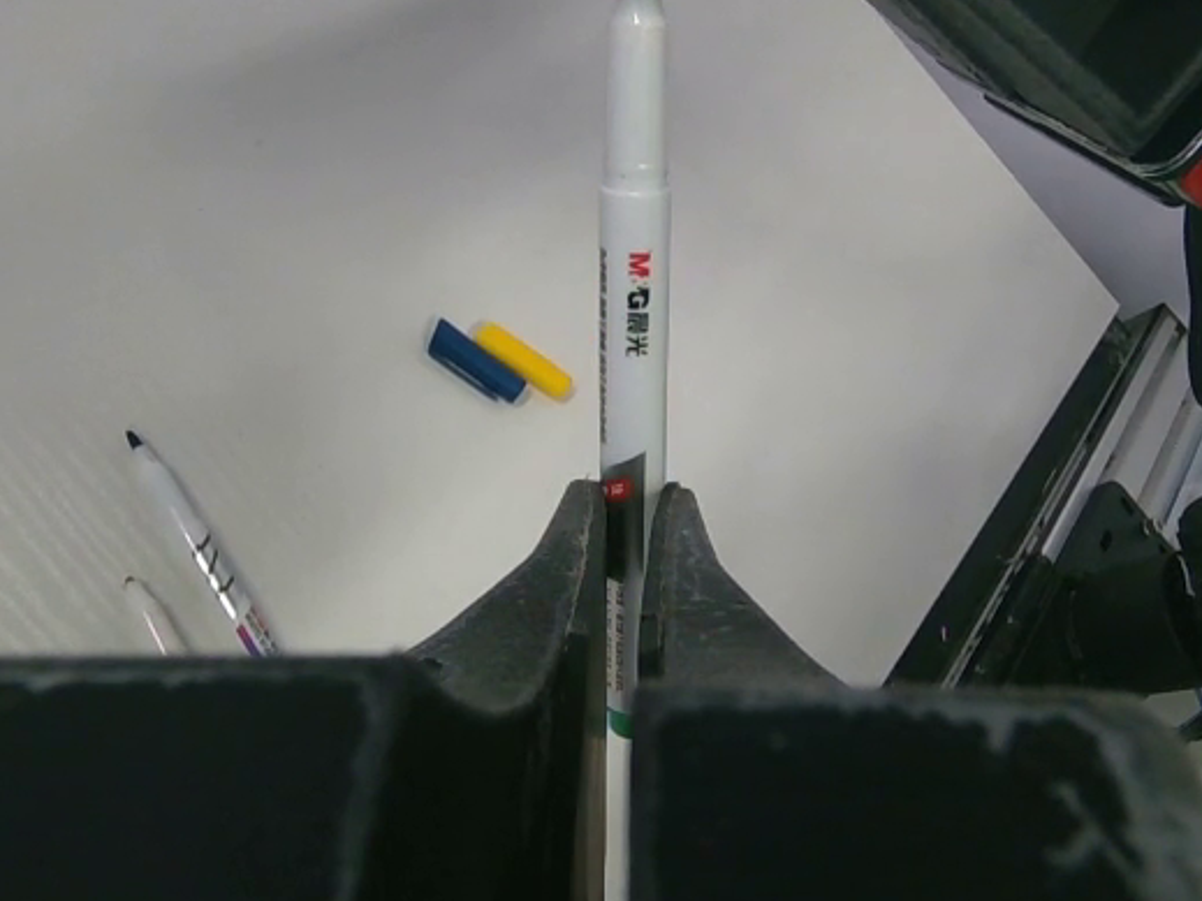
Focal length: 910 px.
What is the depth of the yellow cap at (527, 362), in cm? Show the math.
Real size ≈ 4.3 cm
Endpoints: (480, 327), (569, 393)
Size in the image = √((569 − 480)² + (393 − 327)²) = 111 px
Distance = focal length × real size / size in the image = 910 × 4.3 / 111 = 35.3 cm
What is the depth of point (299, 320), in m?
0.326
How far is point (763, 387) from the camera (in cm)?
42.6
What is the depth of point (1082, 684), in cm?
43.0
